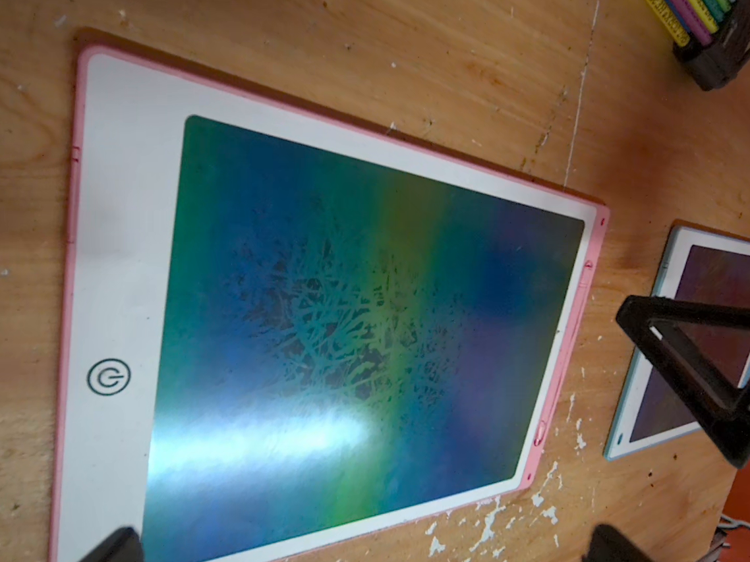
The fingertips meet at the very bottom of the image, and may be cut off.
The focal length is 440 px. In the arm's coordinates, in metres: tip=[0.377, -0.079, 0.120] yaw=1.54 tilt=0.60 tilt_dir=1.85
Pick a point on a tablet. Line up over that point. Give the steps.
Tablet: pixel (328, 292)
Where the gripper would land: (226, 373)
Error right in the image ≈ 0.045 m
Error up in the image ≈ 0.023 m
Image right, in the arm's axes = (cos(yaw), sin(yaw)) = (cos(1.54), sin(1.54)) = (0.031, 1.000)
Image up, in the arm's axes = (-sin(yaw), cos(yaw)) = (-1.000, 0.031)
Move = error right × image right + error up × image up = 0.045 × (0.031, 1.000) + 0.023 × (-1.000, 0.031) = (-0.022, 0.046) m
Goal = tip + move = (0.377, -0.079) + (-0.022, 0.046) = (0.355, -0.033) m
Length of the move = √((-0.022)² + 0.046²) = 0.051 m
Lined up to begin with (within 0.02 m)? 0.051 ≥ 0.02, so no
